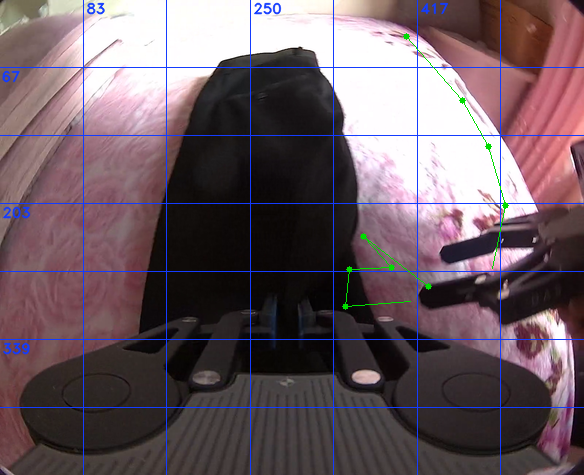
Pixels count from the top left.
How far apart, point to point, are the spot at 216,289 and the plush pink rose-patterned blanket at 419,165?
12.0 inches
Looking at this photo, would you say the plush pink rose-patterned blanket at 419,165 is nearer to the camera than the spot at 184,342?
nope
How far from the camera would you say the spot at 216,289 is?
9.3 inches
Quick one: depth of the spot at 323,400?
2.2 inches
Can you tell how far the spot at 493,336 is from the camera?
8.7 inches
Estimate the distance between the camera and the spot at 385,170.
13.2 inches
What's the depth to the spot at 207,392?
2.2 inches
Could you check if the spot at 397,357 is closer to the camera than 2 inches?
nope
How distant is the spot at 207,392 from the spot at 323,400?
1.1 inches
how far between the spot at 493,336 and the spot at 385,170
9.6 inches
